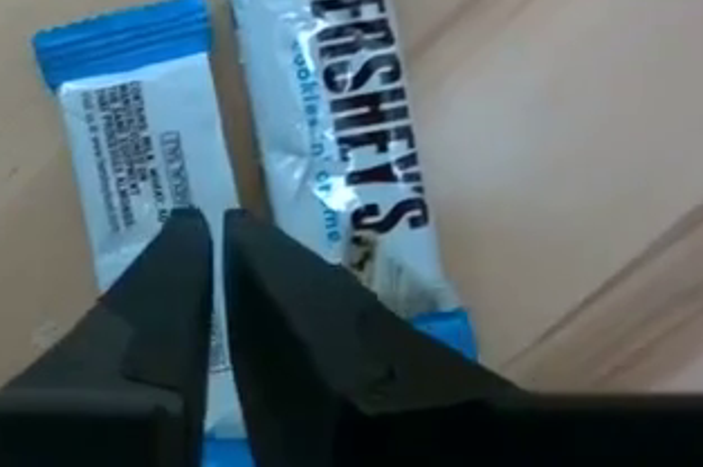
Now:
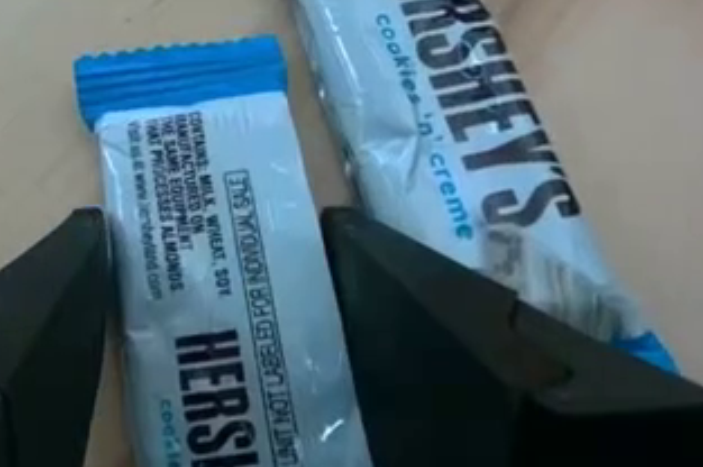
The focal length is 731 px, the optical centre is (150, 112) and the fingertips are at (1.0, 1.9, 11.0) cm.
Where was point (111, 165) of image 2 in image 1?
[72, 126]
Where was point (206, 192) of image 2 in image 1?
[147, 150]
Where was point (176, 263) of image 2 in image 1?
[128, 206]
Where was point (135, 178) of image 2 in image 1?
[91, 140]
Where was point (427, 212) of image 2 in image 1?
[308, 218]
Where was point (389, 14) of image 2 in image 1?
[304, 41]
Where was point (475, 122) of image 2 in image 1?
[360, 144]
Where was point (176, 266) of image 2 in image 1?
[128, 208]
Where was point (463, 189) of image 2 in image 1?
[339, 201]
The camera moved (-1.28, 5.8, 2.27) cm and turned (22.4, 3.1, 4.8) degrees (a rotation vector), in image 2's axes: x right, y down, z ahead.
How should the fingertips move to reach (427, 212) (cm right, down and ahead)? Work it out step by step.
Same point in image 1: (308, 218)
Lens distortion: small
Without the rotation = (308, 218) rotated by (-22.4, -3.1, -4.8) degrees = (309, 527)
Disparity in y = 527 - 212 = 315 px
Pixels from centre = 527 - 112 = 415 px
Depth = (focal length * move down - pixels from centre * move ahead) / disparity = (731 * 5.8 - 415 * 2.27) / 315 = (4239.8 - 942.05) / 315 = 3297.75 / 315 = 10.5 cm
Right of the camera = (x - centre x) * depth / focal length = (427 - 150) * 10.5 / 731 = 4.0 cm
Down from the camera = (y - centre y) * depth / focal length = (212 - 112) * 10.5 / 731 = 1.4 cm
Offset = (right, down, depth) - fingertips = (4.0, 1.4, 10.5) - (1.0, 1.9, 11.0) = (3.0, -0.5, -0.5) cm
Between the fingers? maybe
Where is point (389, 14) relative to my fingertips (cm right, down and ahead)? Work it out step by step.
Same point in image 1: (304, 41)
Lens distortion: small
Without the rotation = (304, 41) rotated by (-22.4, -3.1, -4.8) degrees = (273, 321)
Disparity in y = 321 - 14 = 307 px
Pixels from centre = 321 - 112 = 209 px
Depth = (focal length * move down - pixels from centre * move ahead) / disparity = (731 * 5.8 - 209 * 2.27) / 307 = (4239.8 - 474.43) / 307 = 3765.37 / 307 = 12.3 cm
Right of the camera = (x - centre x) * depth / focal length = (389 - 150) * 12.3 / 731 = 4.0 cm
Down from the camera = (y - centre y) * depth / focal length = (14 - 112) * 12.3 / 731 = -1.6 cm
Offset = (right, down, depth) - fingertips = (4.0, -1.6, 12.3) - (1.0, 1.9, 11.0) = (3.0, -3.5, 1.3) cm
Between the fingers? no
